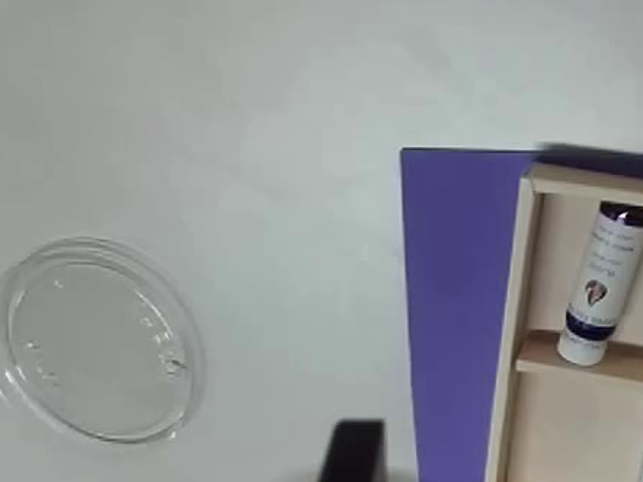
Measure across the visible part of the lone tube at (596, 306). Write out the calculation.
True size ≈ 7.8 cm
Edges: (578, 364), (629, 206)
Size in the image = √((629 − 578)² + (364 − 206)²) = 166 px
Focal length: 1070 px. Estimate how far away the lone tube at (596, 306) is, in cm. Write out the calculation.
Distance = focal length × true size ÷ size in the image = 1070 × 7.8 ÷ 166 = 50.3 cm
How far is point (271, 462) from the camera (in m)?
0.58
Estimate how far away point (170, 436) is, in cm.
58.5
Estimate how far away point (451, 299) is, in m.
0.52
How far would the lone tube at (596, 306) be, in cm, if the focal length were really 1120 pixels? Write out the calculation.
Distance = focal length × true size ÷ size in the image = 1120 × 7.8 ÷ 166 = 52.6 cm
